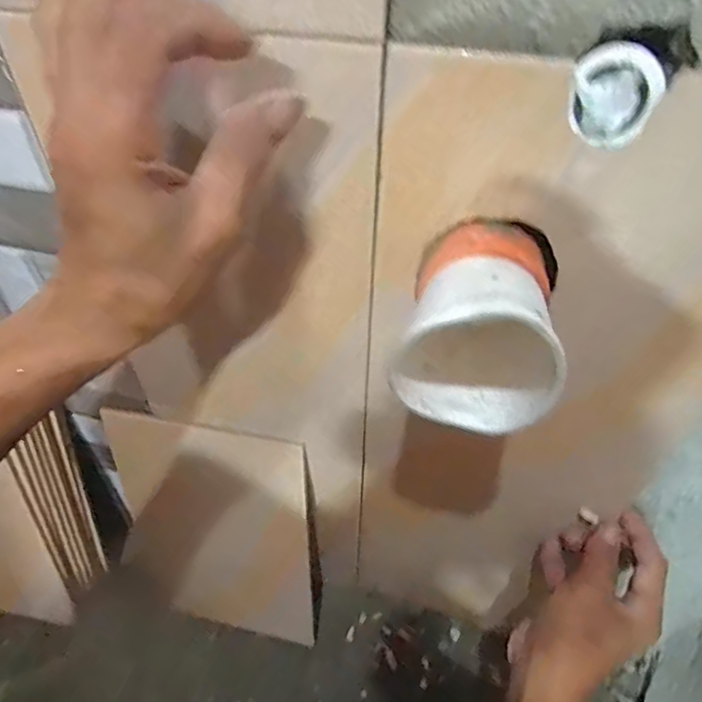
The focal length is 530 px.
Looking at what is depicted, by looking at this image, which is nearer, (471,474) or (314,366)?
(314,366)

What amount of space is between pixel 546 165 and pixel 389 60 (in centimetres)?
8.1

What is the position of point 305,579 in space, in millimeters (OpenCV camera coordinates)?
(-54, 269, 611)

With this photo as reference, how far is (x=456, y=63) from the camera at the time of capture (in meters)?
0.216

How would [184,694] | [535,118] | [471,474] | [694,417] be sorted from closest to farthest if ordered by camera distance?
[535,118] → [694,417] → [471,474] → [184,694]

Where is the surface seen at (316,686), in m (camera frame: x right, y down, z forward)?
(-0.038, 0.362, 0.559)

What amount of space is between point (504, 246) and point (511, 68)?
0.074m

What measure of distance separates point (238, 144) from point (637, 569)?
37.3 centimetres

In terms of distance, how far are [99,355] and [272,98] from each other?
126mm

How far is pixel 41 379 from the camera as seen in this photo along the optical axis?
21.7 cm

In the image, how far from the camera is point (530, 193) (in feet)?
0.797

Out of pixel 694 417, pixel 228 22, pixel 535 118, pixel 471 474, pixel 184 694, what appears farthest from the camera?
pixel 184 694

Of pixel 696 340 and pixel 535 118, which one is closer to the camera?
pixel 535 118

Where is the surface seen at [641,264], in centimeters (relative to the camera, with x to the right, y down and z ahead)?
(14.0, -4.1, 25.5)

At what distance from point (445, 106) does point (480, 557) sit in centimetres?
48.1

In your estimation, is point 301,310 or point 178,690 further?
point 178,690

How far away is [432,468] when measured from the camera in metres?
0.421

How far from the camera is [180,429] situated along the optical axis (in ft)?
1.547

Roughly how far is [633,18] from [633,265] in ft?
0.341

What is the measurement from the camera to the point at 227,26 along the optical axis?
186mm

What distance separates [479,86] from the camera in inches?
8.65

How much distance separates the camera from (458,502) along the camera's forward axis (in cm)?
41.8

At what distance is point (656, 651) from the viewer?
1.816ft
